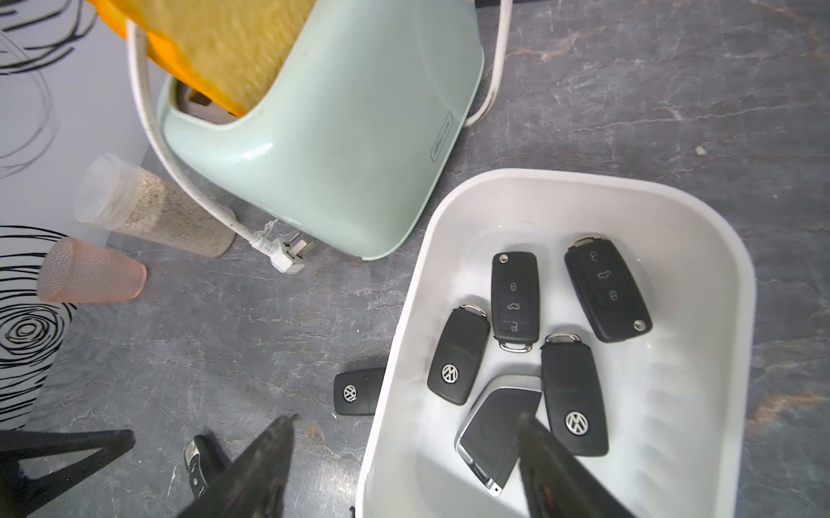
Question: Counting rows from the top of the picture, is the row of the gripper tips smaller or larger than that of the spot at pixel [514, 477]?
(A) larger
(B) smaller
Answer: B

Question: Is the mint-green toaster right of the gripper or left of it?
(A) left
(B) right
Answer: A

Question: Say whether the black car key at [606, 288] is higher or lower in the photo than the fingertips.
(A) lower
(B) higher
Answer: B

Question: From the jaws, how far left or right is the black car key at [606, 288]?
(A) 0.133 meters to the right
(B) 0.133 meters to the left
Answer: A

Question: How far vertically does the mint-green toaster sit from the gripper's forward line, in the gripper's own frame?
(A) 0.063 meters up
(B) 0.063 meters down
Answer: A

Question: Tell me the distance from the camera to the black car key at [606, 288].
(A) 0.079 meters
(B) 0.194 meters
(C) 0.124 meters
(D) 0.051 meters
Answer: B

